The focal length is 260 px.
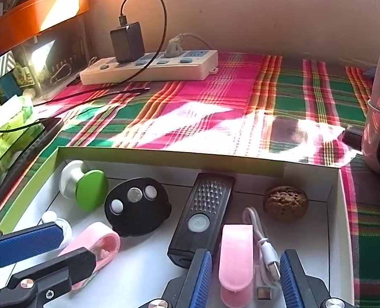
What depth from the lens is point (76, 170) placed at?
202 millimetres

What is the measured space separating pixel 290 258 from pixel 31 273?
125 millimetres

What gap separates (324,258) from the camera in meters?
0.13

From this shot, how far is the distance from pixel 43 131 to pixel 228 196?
1.001 ft

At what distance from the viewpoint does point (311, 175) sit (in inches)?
6.16

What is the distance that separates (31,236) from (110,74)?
34.4 cm

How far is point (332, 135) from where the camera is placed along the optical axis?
228 millimetres

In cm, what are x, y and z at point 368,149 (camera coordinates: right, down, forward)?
(14.3, -0.9, 17.3)

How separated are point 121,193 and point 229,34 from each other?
0.40m

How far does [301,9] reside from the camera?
0.37m

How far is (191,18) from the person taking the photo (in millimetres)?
471

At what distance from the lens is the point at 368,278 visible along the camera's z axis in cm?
11.6

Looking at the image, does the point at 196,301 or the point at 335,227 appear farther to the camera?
the point at 335,227

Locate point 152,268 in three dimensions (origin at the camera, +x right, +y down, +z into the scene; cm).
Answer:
(-2.6, 7.2, 15.3)

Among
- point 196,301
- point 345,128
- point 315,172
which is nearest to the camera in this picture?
point 196,301

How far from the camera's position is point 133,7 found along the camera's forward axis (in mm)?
496

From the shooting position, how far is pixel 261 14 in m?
0.41

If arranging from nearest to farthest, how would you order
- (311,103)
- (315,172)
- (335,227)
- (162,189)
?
(335,227)
(315,172)
(162,189)
(311,103)

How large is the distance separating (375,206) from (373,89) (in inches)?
3.70

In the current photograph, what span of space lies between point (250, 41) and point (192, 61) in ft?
0.52

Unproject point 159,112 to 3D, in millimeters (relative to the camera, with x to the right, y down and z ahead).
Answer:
(-38, -51, 308)

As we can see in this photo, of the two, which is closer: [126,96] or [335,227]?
[335,227]

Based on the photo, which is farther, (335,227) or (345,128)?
(345,128)
